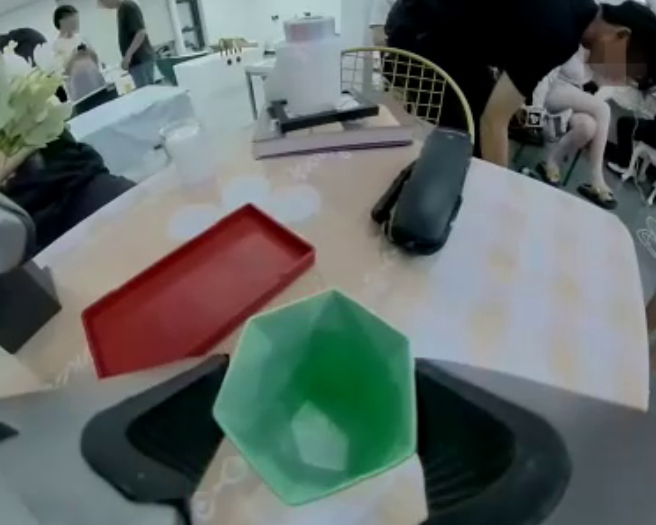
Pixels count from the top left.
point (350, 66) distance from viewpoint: 1.846 metres.
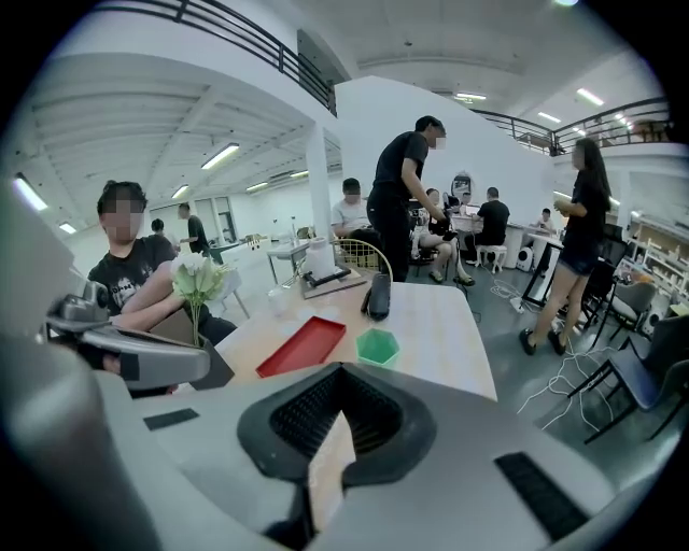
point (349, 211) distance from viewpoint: 1.713 metres.
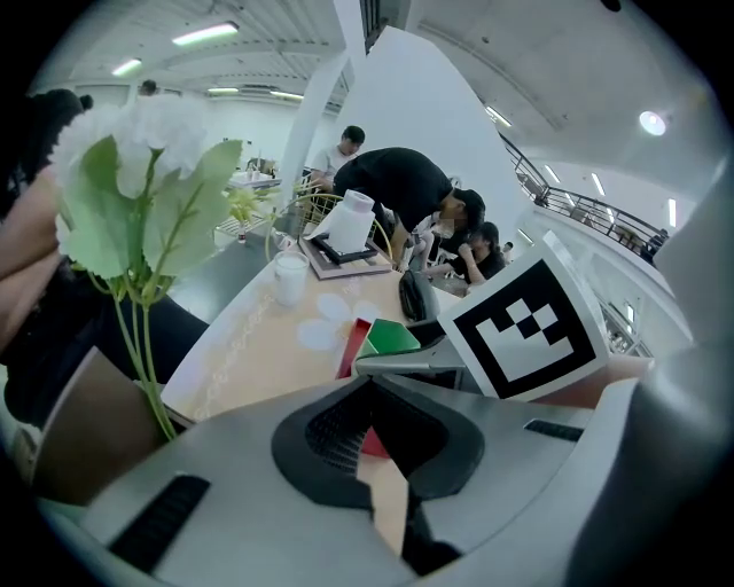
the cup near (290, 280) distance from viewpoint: 0.251 metres.
